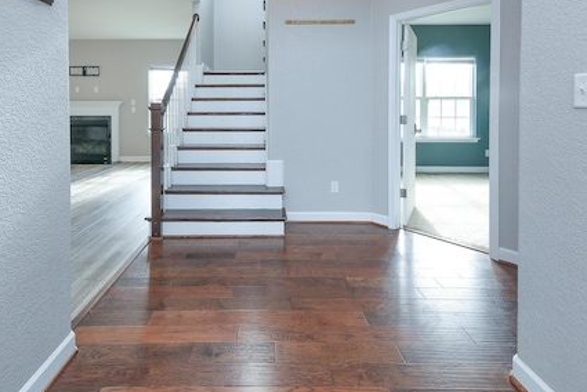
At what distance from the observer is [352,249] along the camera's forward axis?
3.45 m

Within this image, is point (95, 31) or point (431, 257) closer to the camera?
point (431, 257)

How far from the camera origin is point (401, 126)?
4034 millimetres

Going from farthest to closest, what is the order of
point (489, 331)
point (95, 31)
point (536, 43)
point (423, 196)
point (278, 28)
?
point (95, 31), point (423, 196), point (278, 28), point (489, 331), point (536, 43)

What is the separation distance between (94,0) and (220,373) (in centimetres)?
575

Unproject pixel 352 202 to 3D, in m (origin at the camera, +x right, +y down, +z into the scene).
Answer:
(0.55, 0.05, 4.33)

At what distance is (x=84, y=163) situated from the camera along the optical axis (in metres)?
8.85

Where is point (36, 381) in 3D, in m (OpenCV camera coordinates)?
(-0.87, 0.63, 1.51)

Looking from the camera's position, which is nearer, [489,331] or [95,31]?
[489,331]

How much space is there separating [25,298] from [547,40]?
1.89m

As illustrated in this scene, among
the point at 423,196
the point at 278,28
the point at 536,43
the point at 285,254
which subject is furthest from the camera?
the point at 423,196

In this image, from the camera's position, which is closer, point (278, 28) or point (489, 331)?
point (489, 331)

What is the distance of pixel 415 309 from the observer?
237cm

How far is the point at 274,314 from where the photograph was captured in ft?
7.41

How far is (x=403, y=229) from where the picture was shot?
411cm

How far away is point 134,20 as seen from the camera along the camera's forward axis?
6.97 m

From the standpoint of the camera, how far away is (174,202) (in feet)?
12.8

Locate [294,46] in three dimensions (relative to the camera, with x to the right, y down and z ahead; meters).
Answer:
(0.01, -1.40, 4.14)

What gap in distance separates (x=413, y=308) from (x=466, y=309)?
261 mm

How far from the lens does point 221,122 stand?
495 centimetres

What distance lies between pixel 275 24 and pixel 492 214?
245 centimetres

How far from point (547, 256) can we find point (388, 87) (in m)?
2.70

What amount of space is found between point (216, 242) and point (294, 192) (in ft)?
3.41
